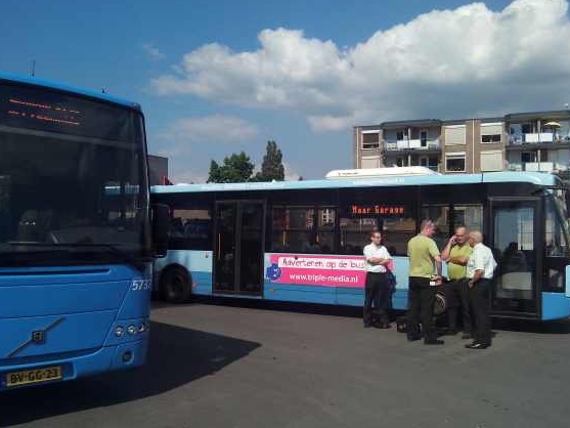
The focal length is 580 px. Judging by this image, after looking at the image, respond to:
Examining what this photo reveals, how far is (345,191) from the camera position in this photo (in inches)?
481

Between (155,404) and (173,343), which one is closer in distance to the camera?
(155,404)

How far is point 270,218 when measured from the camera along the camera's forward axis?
13058mm

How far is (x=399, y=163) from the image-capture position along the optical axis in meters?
68.0

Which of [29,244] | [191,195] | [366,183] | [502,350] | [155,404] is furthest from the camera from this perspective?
[191,195]

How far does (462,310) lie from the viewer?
11.0 metres

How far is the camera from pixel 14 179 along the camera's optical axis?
5.12 meters

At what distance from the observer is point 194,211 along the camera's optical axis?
46.1 ft

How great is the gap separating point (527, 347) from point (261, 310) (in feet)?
19.6

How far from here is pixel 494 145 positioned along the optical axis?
6337cm

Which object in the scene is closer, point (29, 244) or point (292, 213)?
point (29, 244)

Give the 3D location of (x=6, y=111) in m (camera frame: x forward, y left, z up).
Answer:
(5.17, 2.52, 0.93)

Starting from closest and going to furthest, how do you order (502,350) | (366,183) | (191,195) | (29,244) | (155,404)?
(29,244) < (155,404) < (502,350) < (366,183) < (191,195)

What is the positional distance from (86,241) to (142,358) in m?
1.40

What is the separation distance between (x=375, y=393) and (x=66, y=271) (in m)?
3.61

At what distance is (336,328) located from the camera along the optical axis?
35.9 feet

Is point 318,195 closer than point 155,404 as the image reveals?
No

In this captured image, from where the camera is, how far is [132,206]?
233 inches

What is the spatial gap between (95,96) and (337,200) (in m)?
7.17

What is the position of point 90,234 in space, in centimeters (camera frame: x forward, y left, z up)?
(550, 187, -20)

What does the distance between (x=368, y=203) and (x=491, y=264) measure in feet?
10.5

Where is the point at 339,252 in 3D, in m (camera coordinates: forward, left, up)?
(12.24, -1.15, -0.81)

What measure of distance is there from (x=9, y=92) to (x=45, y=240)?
1397 mm
